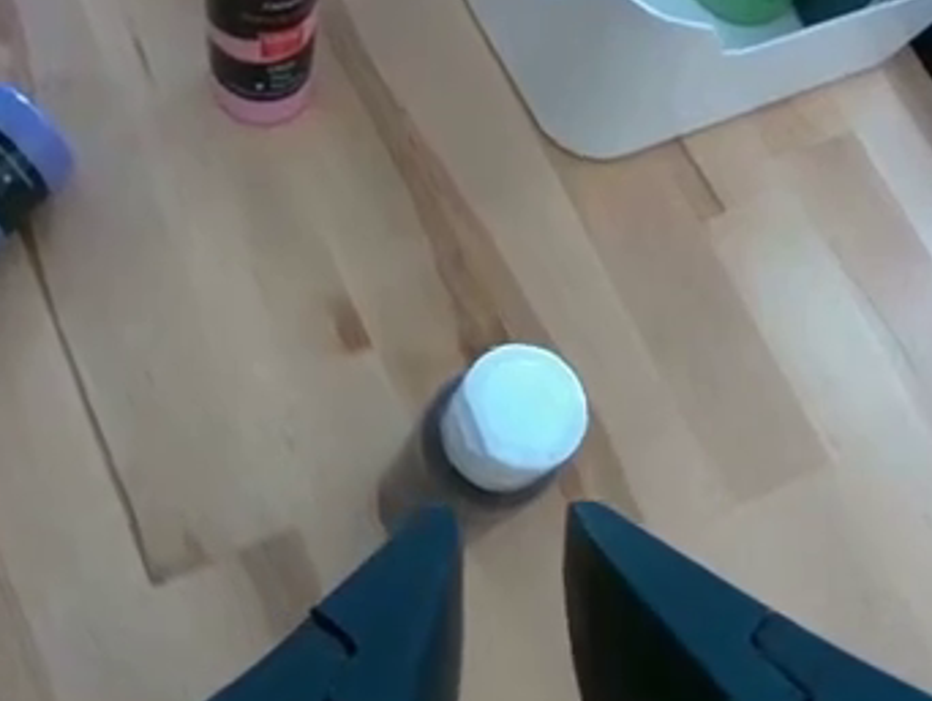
Input: How far from the tips of my gripper is the white-capped bottle at (516, 418)? I need it in centimeters.
Output: About 7.0 cm
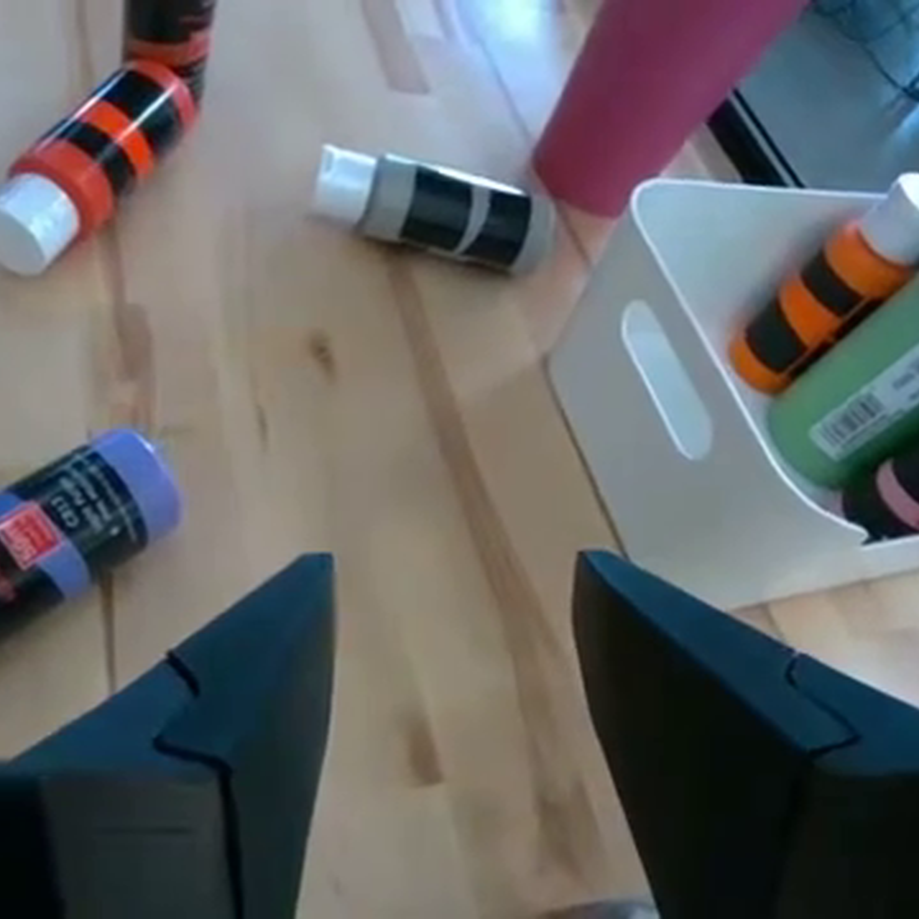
Input: How far from the tips of my gripper is the red bottle at (100, 164)? I need it in centimeters.
Output: About 23.8 cm
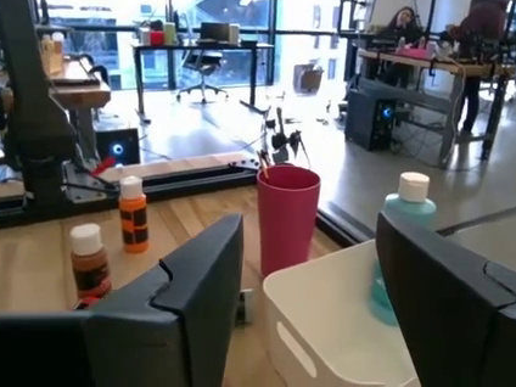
Input: How far from the tips of my gripper is the tray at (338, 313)? I need it in centimeters.
Output: About 35.2 cm
